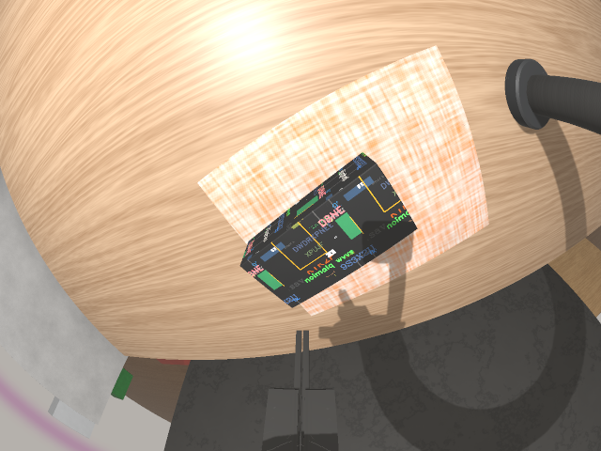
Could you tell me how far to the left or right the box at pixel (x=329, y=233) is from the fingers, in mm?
right 22
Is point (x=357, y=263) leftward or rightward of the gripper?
right
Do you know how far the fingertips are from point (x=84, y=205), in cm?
35.1
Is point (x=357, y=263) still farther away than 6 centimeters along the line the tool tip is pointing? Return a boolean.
True
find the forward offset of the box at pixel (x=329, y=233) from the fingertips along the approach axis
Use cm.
9.8
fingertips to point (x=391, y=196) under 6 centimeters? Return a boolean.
False
